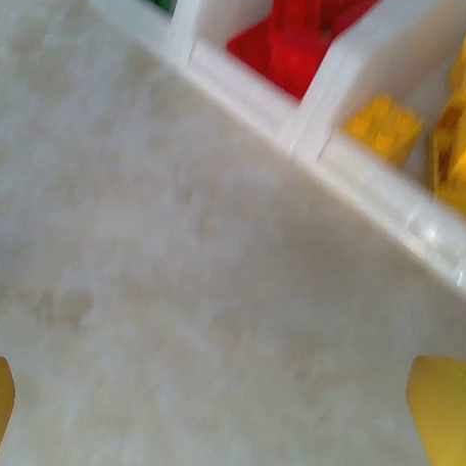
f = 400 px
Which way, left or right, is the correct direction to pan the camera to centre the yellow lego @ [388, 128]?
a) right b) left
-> a)
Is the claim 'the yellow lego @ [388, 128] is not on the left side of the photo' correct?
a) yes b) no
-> a)
